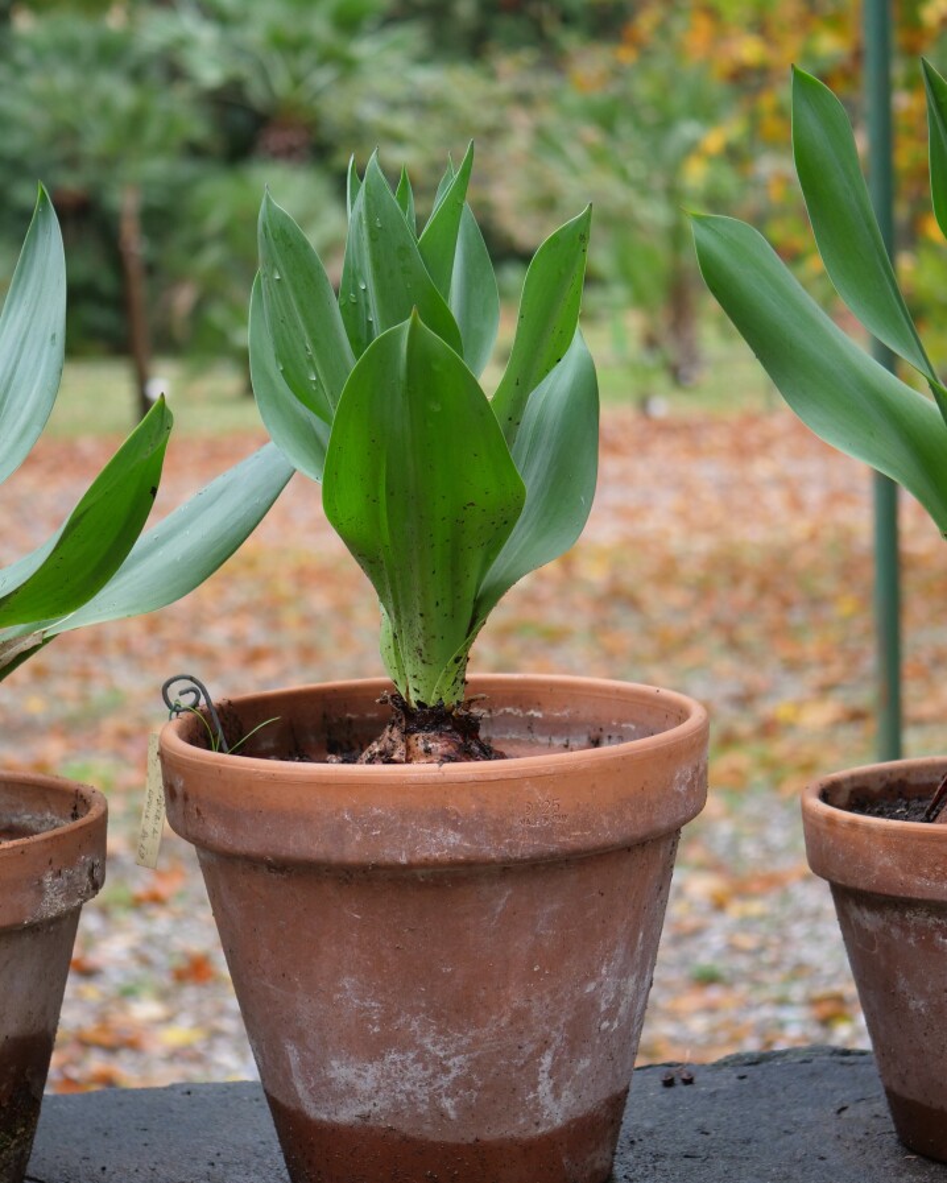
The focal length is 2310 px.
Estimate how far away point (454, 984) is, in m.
1.018
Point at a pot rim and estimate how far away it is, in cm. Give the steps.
Location: (458, 769)
Edges: (161, 745), (707, 718)
Apparent span = sqrt((707 - 161)^2 + (745 - 718)^2) = 547 px
Physical span ≈ 24.1 cm
Depth = focal length * physical span / apparent span = 2310 * 24.1 / 547 = 101.8 cm
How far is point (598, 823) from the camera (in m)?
1.018
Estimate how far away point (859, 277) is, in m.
1.087
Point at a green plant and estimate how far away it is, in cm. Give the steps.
Location: (427, 412)
Edges: (376, 158), (459, 700)
Apparent span = sqrt((459 - 376)^2 + (700 - 158)^2) = 548 px
Physical span ≈ 25.6 cm
Depth = focal length * physical span / apparent span = 2310 * 25.6 / 548 = 107.9 cm
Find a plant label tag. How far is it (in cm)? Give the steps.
Location: (152, 809)
Edges: (148, 865), (156, 732)
Apparent span = sqrt((156 - 148)^2 + (865 - 732)^2) = 133 px
Physical span ≈ 6.4 cm
Depth = focal length * physical span / apparent span = 2310 * 6.4 / 133 = 111.2 cm
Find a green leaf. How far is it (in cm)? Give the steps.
Location: (421, 497)
Edges: (408, 323), (434, 700)
Apparent span = sqrt((434 - 408)^2 + (700 - 323)^2) = 378 px
Physical span ≈ 16.7 cm
Depth = focal length * physical span / apparent span = 2310 * 16.7 / 378 = 102.1 cm
